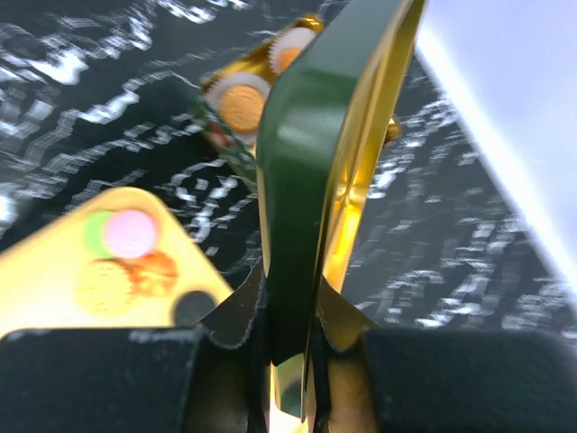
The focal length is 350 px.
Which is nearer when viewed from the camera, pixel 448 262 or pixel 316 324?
pixel 316 324

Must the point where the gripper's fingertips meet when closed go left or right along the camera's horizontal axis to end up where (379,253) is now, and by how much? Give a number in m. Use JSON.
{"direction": "right", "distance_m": 0.110}

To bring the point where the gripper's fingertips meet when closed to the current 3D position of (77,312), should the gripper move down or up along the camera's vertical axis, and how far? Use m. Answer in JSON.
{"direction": "down", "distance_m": 0.061}

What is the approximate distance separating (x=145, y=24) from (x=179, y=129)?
114 mm

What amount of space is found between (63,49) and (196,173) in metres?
0.17

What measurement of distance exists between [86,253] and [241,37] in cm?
28.4

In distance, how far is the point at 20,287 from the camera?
0.950 feet

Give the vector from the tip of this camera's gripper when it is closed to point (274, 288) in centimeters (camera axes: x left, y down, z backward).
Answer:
(0.2, -0.3, 6.3)

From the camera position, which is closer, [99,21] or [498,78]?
[99,21]

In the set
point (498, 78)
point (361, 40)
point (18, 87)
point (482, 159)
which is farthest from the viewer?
point (482, 159)

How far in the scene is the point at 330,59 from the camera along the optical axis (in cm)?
6.7

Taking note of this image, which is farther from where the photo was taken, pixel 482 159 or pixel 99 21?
pixel 482 159

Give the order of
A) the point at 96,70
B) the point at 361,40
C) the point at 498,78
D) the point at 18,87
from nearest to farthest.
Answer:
the point at 361,40 < the point at 18,87 < the point at 96,70 < the point at 498,78

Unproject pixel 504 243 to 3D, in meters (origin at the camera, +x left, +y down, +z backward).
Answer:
(-0.325, 0.035, -0.536)

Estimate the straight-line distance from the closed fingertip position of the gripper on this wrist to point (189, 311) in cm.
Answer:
21.4

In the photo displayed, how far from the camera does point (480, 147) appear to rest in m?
0.54

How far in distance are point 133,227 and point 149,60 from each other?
174 mm

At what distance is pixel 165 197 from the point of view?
13.72 inches

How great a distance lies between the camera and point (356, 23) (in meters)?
0.08

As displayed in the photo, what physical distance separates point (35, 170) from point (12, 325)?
132mm

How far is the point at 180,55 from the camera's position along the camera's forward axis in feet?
1.22

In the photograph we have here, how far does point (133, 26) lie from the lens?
0.35 meters

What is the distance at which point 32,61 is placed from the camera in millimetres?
316

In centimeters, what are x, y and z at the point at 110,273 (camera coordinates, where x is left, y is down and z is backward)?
(15.9, 4.7, -30.6)

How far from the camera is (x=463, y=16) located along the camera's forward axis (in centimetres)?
46.7

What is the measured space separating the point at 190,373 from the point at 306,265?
0.150ft

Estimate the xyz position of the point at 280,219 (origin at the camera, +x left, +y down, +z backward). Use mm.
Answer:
(2, 0, -71)
